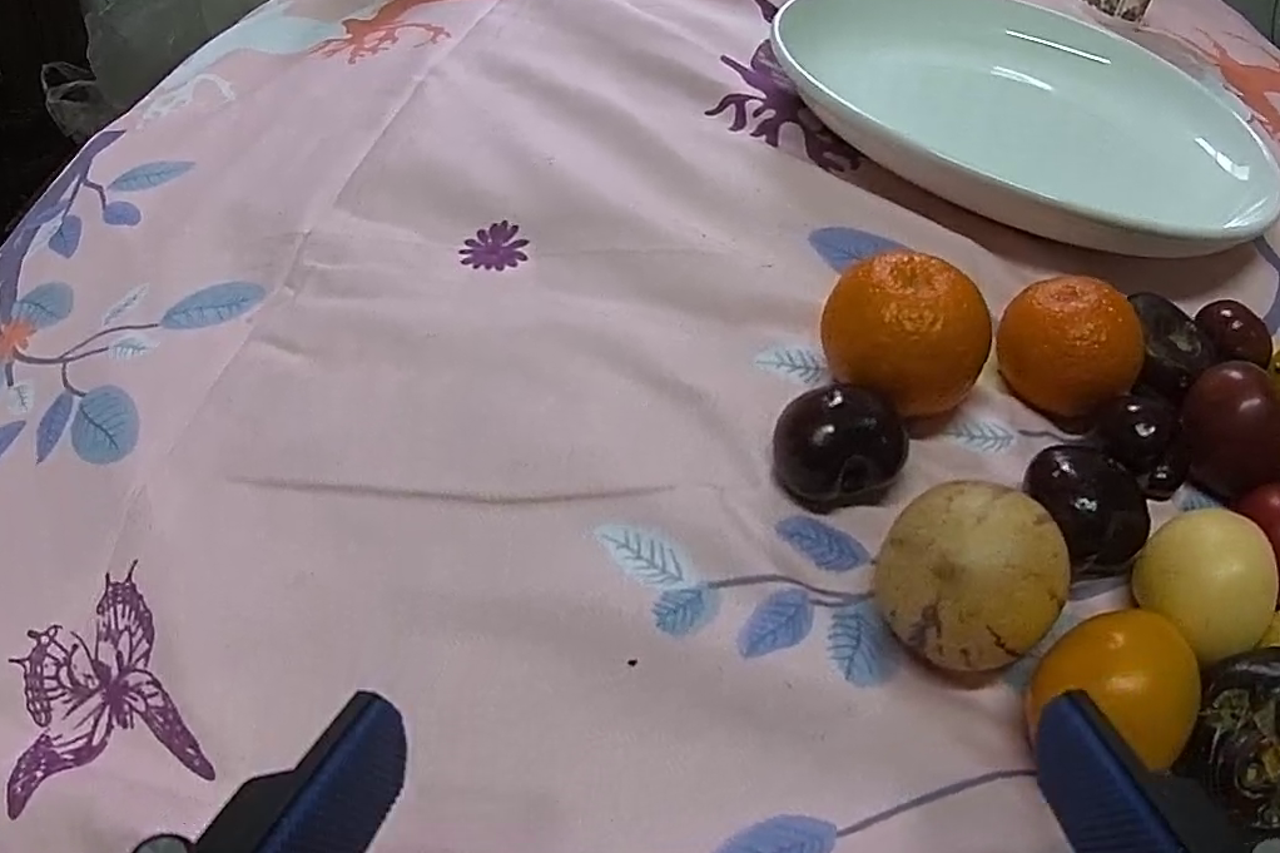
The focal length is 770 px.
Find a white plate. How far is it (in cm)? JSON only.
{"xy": [1018, 113], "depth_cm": 33.1}
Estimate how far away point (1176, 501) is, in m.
0.193
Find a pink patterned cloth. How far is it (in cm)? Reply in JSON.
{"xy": [392, 361], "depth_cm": 22.0}
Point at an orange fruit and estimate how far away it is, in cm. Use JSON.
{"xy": [907, 327], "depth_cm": 18.8}
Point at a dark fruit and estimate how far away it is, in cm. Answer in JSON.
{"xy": [838, 441], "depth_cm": 18.2}
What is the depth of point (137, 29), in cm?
70.3
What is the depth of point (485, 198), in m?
0.273
